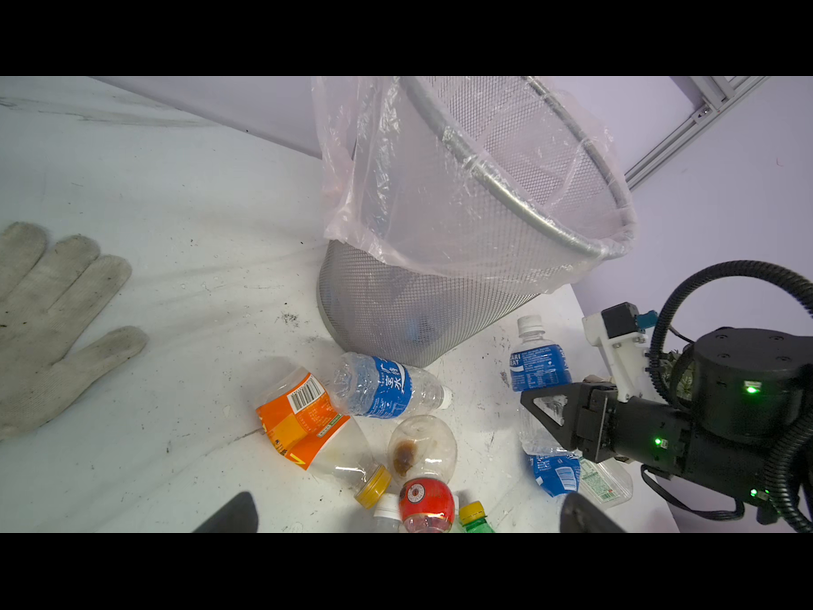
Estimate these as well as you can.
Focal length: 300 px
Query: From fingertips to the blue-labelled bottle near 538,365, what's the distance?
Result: The gap is 301 millimeters.
